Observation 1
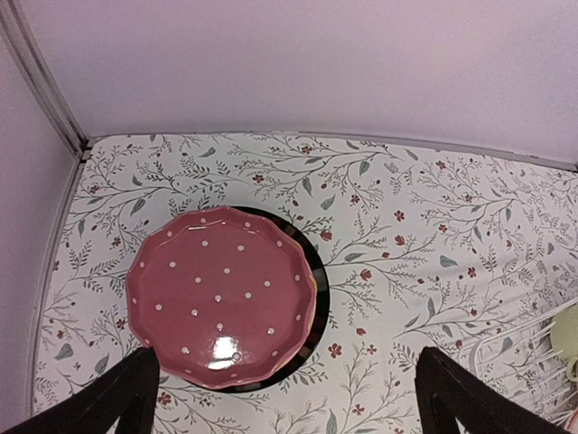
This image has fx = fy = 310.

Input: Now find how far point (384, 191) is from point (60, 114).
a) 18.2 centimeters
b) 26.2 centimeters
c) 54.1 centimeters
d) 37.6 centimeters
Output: c
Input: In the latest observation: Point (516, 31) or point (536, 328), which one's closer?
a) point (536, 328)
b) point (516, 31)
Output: b
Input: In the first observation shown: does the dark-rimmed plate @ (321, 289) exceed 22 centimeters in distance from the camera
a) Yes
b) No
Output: a
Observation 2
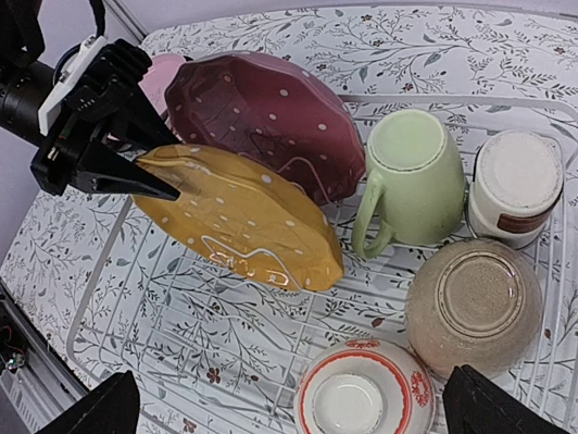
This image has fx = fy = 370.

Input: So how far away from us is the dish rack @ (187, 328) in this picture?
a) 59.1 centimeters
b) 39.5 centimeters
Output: b
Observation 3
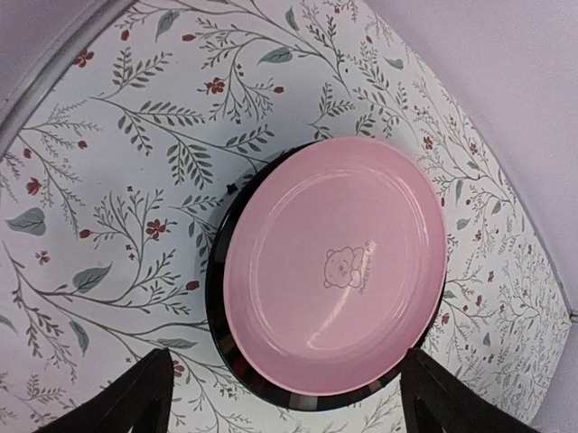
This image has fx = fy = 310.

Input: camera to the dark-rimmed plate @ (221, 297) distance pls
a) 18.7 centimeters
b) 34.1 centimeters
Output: a
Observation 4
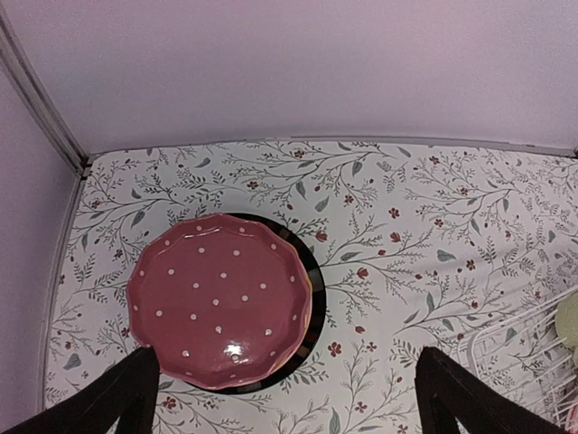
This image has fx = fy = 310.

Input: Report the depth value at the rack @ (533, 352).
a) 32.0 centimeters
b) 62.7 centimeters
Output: a
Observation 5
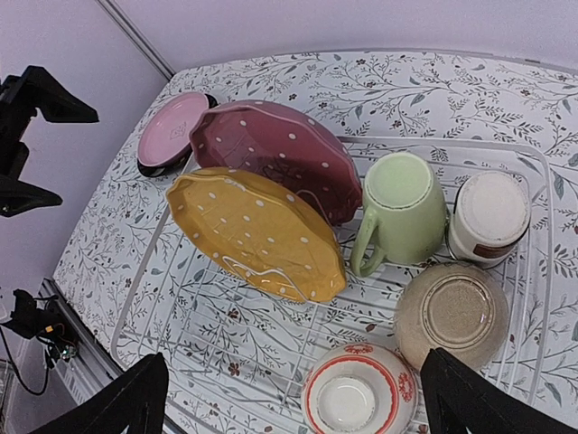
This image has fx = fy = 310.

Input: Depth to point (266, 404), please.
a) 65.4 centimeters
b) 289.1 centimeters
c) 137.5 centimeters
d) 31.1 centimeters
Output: d
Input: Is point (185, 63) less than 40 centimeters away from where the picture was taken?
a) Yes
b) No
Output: b
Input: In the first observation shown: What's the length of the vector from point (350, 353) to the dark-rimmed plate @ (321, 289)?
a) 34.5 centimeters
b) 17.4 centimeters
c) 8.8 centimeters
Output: c
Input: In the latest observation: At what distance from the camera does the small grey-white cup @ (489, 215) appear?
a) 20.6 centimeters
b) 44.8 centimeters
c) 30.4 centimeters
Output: a
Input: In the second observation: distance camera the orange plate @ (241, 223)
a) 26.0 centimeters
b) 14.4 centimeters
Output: a
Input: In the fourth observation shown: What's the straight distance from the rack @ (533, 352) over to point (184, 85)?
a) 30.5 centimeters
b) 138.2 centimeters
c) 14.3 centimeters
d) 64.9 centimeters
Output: d
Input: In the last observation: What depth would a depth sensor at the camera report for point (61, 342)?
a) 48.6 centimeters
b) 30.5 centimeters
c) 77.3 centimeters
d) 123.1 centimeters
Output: a
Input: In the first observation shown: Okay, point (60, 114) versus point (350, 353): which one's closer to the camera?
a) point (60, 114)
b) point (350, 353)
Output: b
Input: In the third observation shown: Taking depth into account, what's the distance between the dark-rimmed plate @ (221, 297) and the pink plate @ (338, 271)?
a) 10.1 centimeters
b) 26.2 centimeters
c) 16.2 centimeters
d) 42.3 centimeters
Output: a
